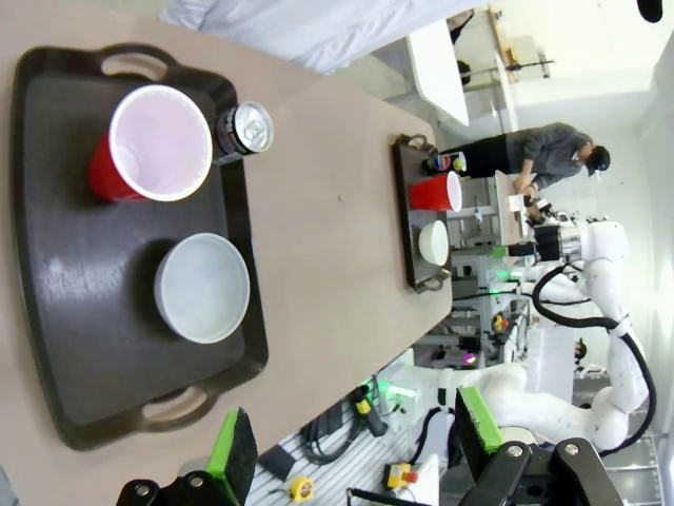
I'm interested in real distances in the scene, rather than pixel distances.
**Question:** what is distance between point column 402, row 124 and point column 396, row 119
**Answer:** 37 millimeters

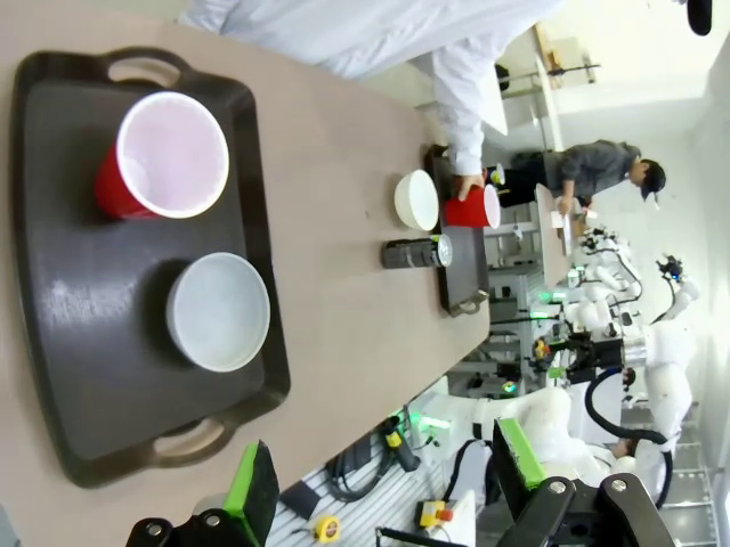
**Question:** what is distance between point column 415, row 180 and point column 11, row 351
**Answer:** 657 millimeters

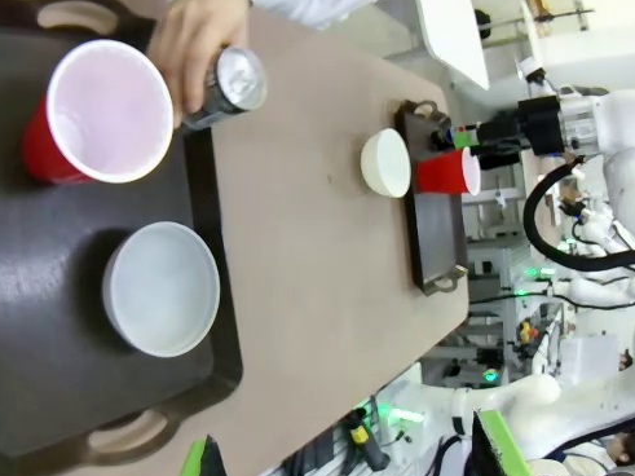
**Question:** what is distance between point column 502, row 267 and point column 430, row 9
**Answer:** 1465 millimeters

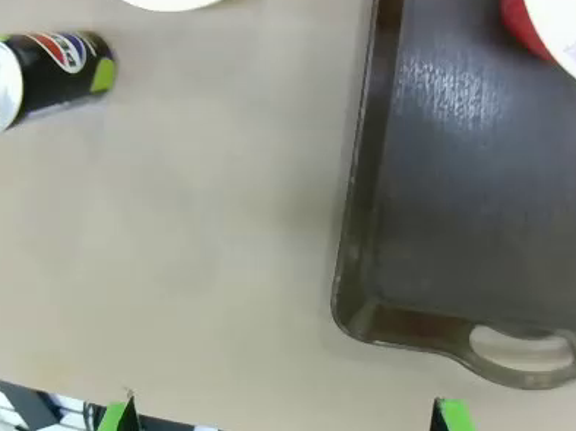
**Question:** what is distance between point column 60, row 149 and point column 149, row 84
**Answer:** 85 millimeters

